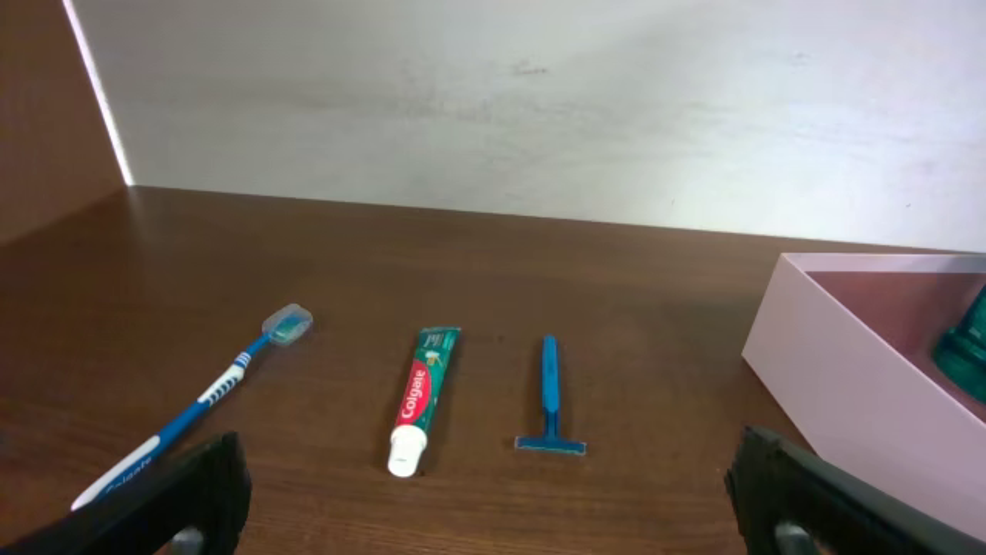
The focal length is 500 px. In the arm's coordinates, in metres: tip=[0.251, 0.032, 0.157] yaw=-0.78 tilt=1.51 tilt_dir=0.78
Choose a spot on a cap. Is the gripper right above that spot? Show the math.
Cap: at (409, 440)
Going straight down, the gripper lands: below the image
Error right in the image ≈ -0.041 m
Error up in the image ≈ 0.137 m
Image right, in the arm's axes = (cos(yaw), sin(yaw)) = (cos(-0.78), sin(-0.78)) = (0.711, -0.703)
Image up, in the arm's axes = (-sin(yaw), cos(yaw)) = (0.703, 0.711)
Move = error right × image right + error up × image up = -0.041 × (0.711, -0.703) + 0.137 × (0.703, 0.711) = (0.067, 0.126) m
Goal = tip + move = (0.251, 0.032) + (0.067, 0.126) = (0.318, 0.158) m
Length of the move = √(0.067² + 0.126²) = 0.143 m
Lined up (within 0.02 m)? 0.143 ≥ 0.02, so no
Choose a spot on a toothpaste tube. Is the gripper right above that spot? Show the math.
Toothpaste tube: at (436, 339)
Going straight down, the gripper lands: below the image
Error right in the image ≈ -0.035 m
Error up in the image ≈ 0.239 m
Image right, in the arm's axes = (cos(yaw), sin(yaw)) = (cos(-0.78), sin(-0.78)) = (0.711, -0.703)
Image up, in the arm's axes = (-sin(yaw), cos(yaw)) = (0.703, 0.711)
Move = error right × image right + error up × image up = -0.035 × (0.711, -0.703) + 0.239 × (0.703, 0.711) = (0.143, 0.195) m
Goal = tip + move = (0.251, 0.032) + (0.143, 0.195) = (0.394, 0.227) m
Length of the move = √(0.143² + 0.195²) = 0.242 m
Lined up (within 0.02 m)? 0.242 ≥ 0.02, so no
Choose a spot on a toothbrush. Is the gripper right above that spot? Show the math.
Toothbrush: at (288, 322)
Going straight down, the gripper lands: below the image
Error right in the image ≈ -0.153 m
Error up in the image ≈ 0.257 m
Image right, in the arm's axes = (cos(yaw), sin(yaw)) = (cos(-0.78), sin(-0.78)) = (0.711, -0.703)
Image up, in the arm's axes = (-sin(yaw), cos(yaw)) = (0.703, 0.711)
Move = error right × image right + error up × image up = -0.153 × (0.711, -0.703) + 0.257 × (0.703, 0.711) = (0.072, 0.290) m
Goal = tip + move = (0.251, 0.032) + (0.072, 0.290) = (0.323, 0.322) m
Length of the move = √(0.072² + 0.290²) = 0.299 m
Lined up (within 0.02 m)? 0.299 ≥ 0.02, so no
